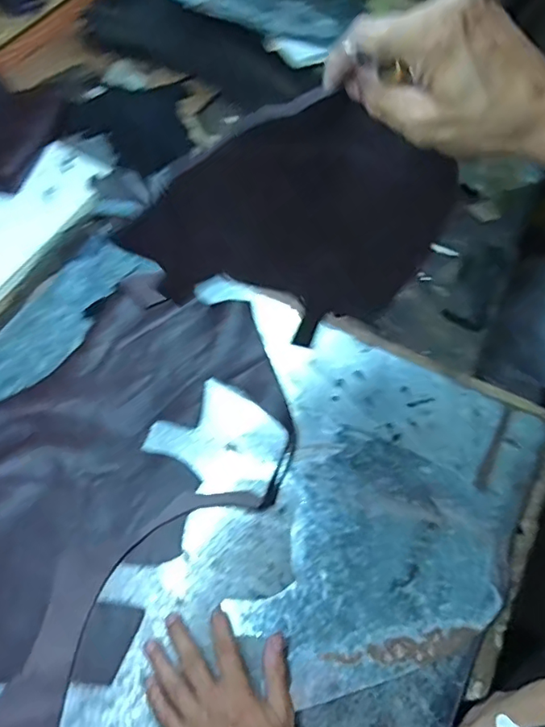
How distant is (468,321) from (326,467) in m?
0.290

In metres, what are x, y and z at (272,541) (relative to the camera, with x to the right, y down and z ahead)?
(0.000, 0.183, 0.545)

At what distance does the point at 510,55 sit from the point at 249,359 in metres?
0.429

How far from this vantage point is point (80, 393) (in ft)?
2.001

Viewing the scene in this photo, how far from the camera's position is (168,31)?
2.837 feet

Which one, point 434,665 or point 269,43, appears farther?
point 269,43

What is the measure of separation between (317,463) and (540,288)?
0.866 meters

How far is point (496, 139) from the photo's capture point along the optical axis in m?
0.285

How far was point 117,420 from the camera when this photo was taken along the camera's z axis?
597 mm

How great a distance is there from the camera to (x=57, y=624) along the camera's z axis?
49.2cm

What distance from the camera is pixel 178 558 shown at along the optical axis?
1.753ft

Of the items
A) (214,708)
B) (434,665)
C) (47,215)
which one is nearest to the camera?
(214,708)

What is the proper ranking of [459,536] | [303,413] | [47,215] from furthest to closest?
[47,215] > [303,413] > [459,536]

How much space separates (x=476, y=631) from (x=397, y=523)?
0.391 ft

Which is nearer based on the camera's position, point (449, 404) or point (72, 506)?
point (72, 506)

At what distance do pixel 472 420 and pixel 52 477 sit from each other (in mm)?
466

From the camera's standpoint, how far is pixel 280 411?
0.608m

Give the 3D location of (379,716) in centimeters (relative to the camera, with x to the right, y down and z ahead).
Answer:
(9.5, 31.5, 47.4)

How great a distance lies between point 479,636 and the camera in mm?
504

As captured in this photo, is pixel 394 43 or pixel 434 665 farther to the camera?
pixel 434 665

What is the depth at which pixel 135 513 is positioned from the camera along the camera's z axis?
551 millimetres

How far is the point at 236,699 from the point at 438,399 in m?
0.371

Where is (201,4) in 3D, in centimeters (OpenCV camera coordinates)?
(-10.7, -54.5, 80.5)
